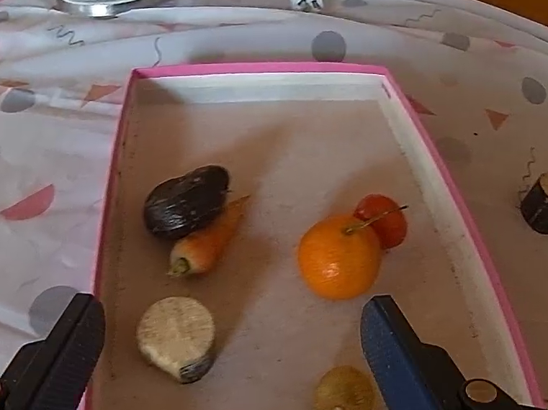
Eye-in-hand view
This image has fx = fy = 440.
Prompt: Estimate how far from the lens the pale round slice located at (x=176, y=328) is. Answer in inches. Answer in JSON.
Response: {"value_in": 6.9}

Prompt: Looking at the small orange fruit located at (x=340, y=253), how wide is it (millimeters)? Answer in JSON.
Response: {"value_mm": 40}

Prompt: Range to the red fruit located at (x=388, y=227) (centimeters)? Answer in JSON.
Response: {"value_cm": 21.6}

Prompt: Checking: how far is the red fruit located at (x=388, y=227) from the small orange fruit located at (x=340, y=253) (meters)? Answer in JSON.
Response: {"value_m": 0.040}

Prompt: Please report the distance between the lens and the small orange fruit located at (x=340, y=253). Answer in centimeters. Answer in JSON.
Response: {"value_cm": 19.3}

